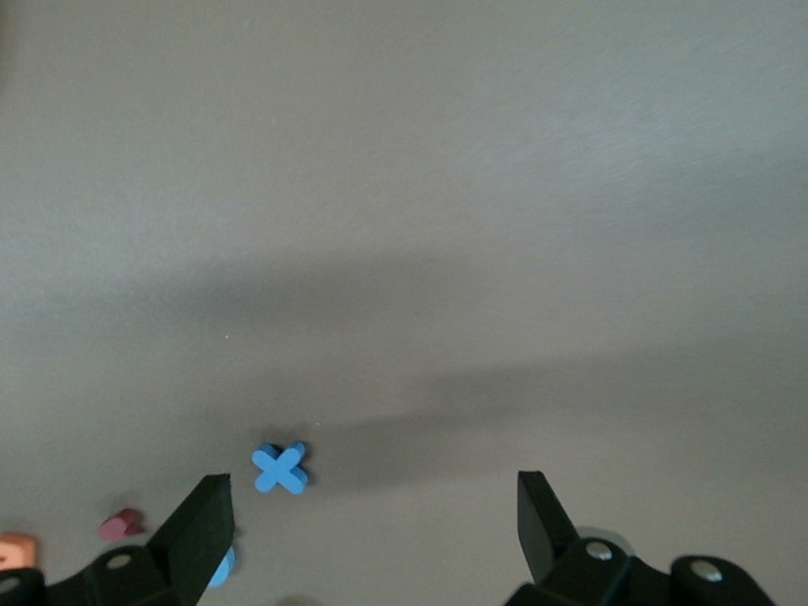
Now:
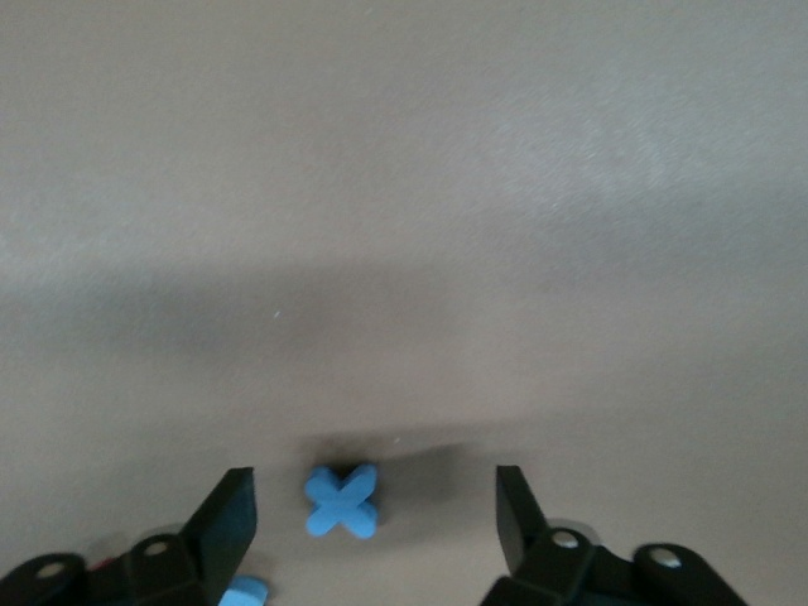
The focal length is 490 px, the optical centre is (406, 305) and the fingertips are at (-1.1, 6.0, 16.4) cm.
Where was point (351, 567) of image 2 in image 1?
[291, 515]
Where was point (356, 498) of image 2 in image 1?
[288, 464]
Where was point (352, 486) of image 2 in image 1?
[285, 456]
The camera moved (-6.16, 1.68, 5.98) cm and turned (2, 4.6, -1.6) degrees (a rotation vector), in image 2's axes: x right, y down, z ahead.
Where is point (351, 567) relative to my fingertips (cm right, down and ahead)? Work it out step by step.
In image 1: (291, 515)
Lens distortion: small
With the camera's turn undone = (291, 515) rotated by (-2, -4.6, 1.6) degrees = (240, 537)
Parallax in x = 240 − 351 = -111 px
Pixels from centre = 240 − 406 = -166 px
Depth = (focal length × move right − pixels from centre × move ahead) ÷ parallax = (490 × (-6.16) − (-166) × 5.98) ÷ (-111) = (-3018.4 − (-992.68)) ÷ (-111) = -2025.72 ÷ (-111) = 18.2 cm
Right of the camera = (x − centre x) × depth ÷ focal length = (351 − 406) × 18.2 ÷ 490 = -2.0 cm
Down from the camera = (y − centre y) × depth ÷ focal length = (567 − 305) × 18.2 ÷ 490 = 9.7 cm
From the fingertips = (right, down, depth) − fingertips = (-2.0, 9.7, 18.2) − (-1.1, 6.0, 16.4) = (-0.9, 3.7, 1.8) cm
If I closed now, would that point be between the fingertips? no
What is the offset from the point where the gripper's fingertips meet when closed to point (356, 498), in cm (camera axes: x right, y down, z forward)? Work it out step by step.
In image 1: (288, 464)
Lens distortion: small
With the camera's turn undone = (288, 464) rotated by (-2, -4.6, 1.6) degrees = (239, 483)
Parallax in x = 239 − 356 = -117 px
Pixels from centre = 239 − 406 = -167 px
Depth = (focal length × move right − pixels from centre × move ahead) ÷ parallax = (490 × (-6.16) − (-167) × 5.98) ÷ (-117) = (-3018.4 − (-998.66)) ÷ (-117) = -2019.74 ÷ (-117) = 17.3 cm
Right of the camera = (x − centre x) × depth ÷ focal length = (356 − 406) × 17.3 ÷ 490 = -1.8 cm
Down from the camera = (y − centre y) × depth ÷ focal length = (498 − 305) × 17.3 ÷ 490 = 6.8 cm
From the fingertips = (right, down, depth) − fingertips = (-1.8, 6.8, 17.3) − (-1.1, 6.0, 16.4) = (-0.7, 0.8, 0.9) cm
If I closed now, would that point be between the fingertips? maybe
